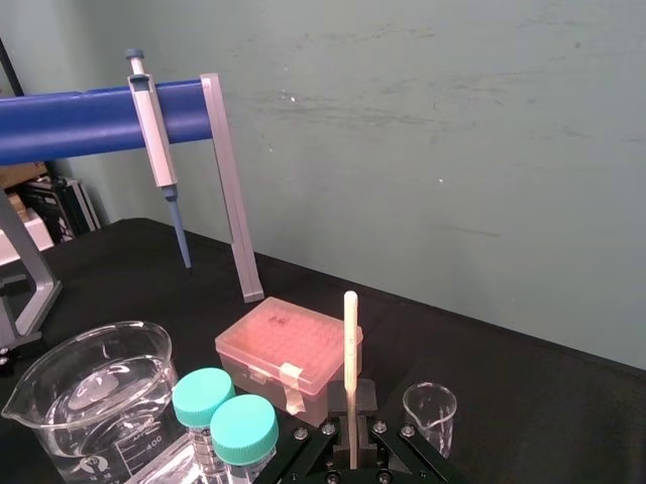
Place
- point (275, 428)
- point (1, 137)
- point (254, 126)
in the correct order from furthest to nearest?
1. point (254, 126)
2. point (1, 137)
3. point (275, 428)

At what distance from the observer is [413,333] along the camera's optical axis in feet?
1.460

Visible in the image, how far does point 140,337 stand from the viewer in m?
0.297

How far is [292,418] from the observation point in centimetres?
35.3

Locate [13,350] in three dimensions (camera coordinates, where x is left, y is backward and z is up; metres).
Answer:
(0.259, -0.325, -0.084)

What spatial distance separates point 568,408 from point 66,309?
605 millimetres

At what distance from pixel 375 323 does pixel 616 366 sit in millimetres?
238

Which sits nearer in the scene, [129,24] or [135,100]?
[135,100]

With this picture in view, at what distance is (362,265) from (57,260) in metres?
0.591

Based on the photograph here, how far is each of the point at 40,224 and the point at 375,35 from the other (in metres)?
1.543

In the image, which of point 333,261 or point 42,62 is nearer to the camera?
point 333,261

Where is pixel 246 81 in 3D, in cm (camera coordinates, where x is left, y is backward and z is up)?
(17.6, -87.0, 36.8)

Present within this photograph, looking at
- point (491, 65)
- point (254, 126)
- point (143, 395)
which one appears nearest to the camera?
point (143, 395)

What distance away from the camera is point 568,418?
33.2 centimetres

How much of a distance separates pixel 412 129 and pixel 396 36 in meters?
0.152

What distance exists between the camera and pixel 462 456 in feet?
1.020

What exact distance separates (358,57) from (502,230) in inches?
15.45

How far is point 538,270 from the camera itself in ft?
2.210

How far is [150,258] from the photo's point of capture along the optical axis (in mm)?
663

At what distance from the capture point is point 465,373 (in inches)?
15.18

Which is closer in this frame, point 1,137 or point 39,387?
point 39,387

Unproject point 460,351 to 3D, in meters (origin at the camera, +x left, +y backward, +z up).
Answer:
(-0.140, -0.414, -0.108)

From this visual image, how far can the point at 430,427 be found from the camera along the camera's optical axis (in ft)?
0.930
